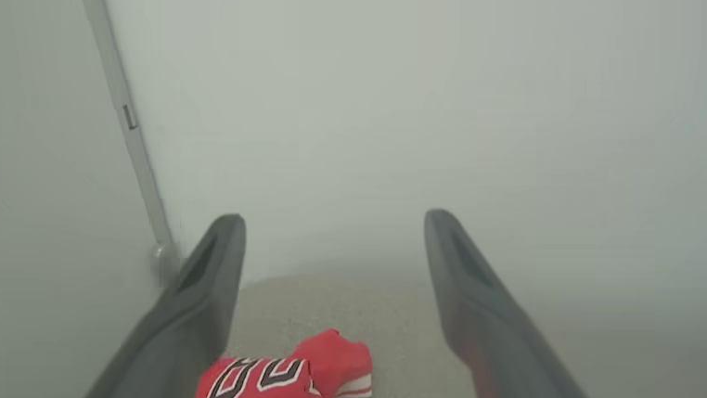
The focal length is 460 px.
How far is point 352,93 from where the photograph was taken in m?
0.528

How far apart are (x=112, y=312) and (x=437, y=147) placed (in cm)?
50.7

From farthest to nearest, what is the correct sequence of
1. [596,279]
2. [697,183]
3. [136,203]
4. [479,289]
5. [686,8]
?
[136,203]
[596,279]
[697,183]
[686,8]
[479,289]

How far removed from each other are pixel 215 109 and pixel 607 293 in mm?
547

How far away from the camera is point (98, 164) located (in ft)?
1.923

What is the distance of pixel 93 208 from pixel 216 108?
8.13 inches

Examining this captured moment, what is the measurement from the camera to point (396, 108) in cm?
52.1

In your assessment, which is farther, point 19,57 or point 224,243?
point 19,57

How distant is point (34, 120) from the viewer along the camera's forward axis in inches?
19.39

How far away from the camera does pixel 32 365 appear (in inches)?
20.85

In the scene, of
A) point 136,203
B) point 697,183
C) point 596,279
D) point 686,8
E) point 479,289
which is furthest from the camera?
point 136,203

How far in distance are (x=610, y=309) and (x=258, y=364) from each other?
1.539ft

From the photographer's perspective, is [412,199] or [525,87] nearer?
[525,87]

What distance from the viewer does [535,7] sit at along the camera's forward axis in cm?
43.1

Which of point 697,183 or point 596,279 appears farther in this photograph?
point 596,279

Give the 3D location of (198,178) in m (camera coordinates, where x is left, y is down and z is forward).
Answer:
(0.228, -0.030, 0.666)

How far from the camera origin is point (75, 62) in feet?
1.740

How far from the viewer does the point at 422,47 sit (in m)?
0.480

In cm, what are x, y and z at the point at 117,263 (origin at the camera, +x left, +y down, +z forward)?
(33.3, 9.0, 63.9)

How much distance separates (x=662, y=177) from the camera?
18.44 inches

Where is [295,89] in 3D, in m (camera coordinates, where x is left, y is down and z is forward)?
(0.070, -0.133, 0.548)

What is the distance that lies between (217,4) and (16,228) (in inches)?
13.21

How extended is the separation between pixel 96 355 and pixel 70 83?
1.205 ft
